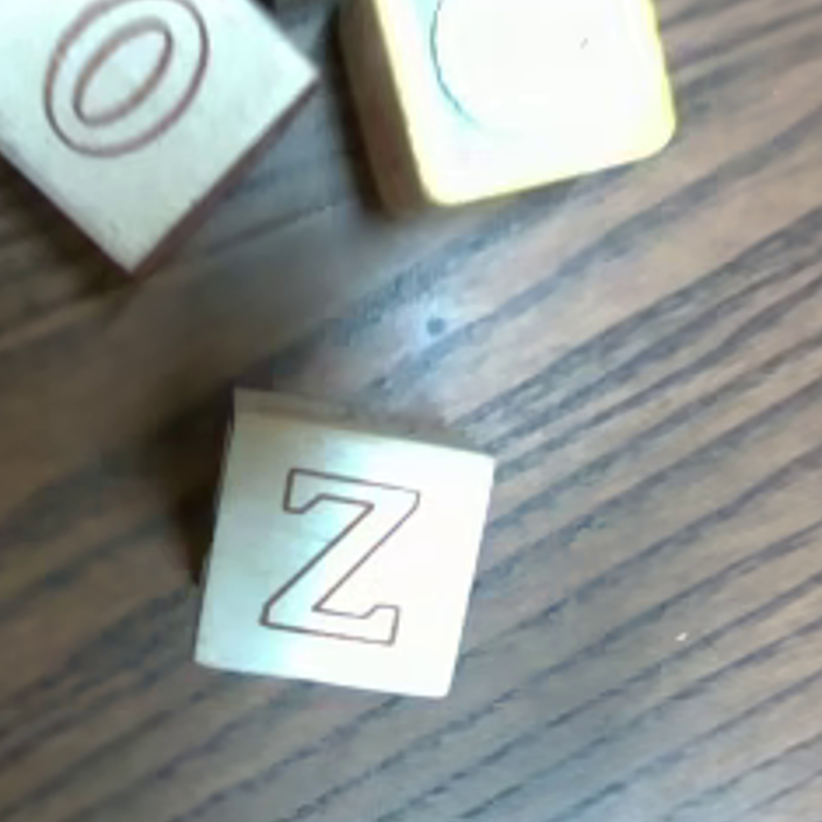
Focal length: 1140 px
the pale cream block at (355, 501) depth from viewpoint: 128 millimetres.
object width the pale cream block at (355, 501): 30 millimetres.
